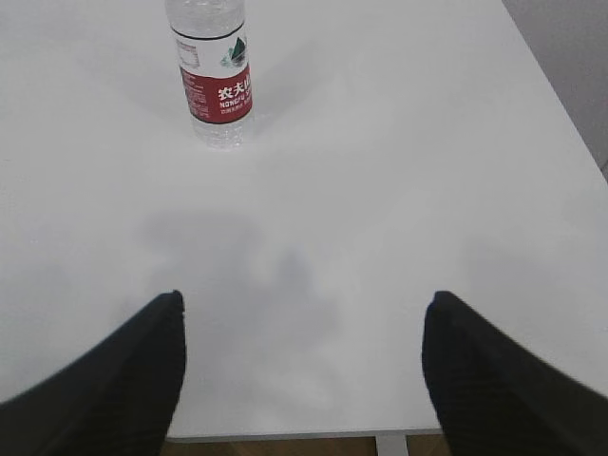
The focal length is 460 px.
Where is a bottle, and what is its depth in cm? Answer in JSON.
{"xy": [212, 76], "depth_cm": 40.5}
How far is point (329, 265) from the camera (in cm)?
38.7
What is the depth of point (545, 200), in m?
0.437
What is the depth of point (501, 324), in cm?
35.8
